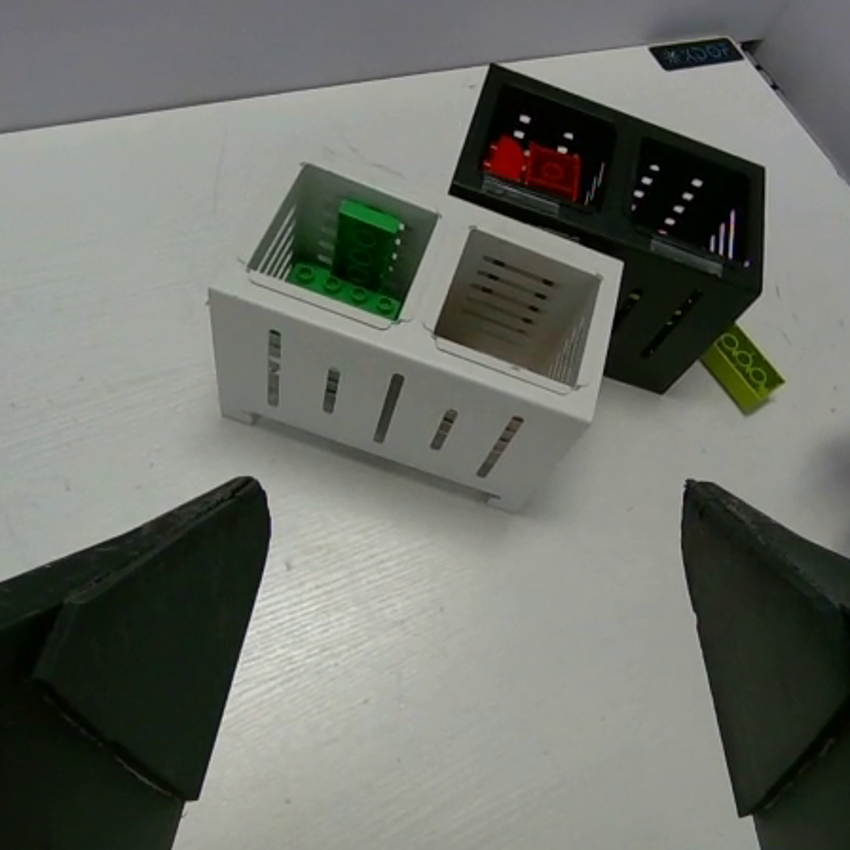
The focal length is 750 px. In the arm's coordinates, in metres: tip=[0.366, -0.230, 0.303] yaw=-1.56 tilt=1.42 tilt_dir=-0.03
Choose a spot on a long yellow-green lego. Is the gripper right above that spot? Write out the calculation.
Long yellow-green lego: pixel (744, 369)
Going straight down, the gripper lands at: (335, 710)
Error right in the image ≈ 0.267 m
Error up in the image ≈ 0.246 m
Image right, in the arm's axes = (cos(yaw), sin(yaw)) = (cos(-1.56), sin(-1.56)) = (0.011, -1.000)
Image up, in the arm's axes = (-sin(yaw), cos(yaw)) = (1.000, 0.011)
Move = error right × image right + error up × image up = 0.267 × (0.011, -1.000) + 0.246 × (1.000, 0.011) = (0.249, -0.264) m
New position = tip + move = (0.366, -0.230) + (0.249, -0.264) = (0.615, -0.494) m
Length of the move = √(0.249² + (-0.264)²) = 0.363 m
Lined up (within 0.02 m)? 0.363 ≥ 0.02, so no
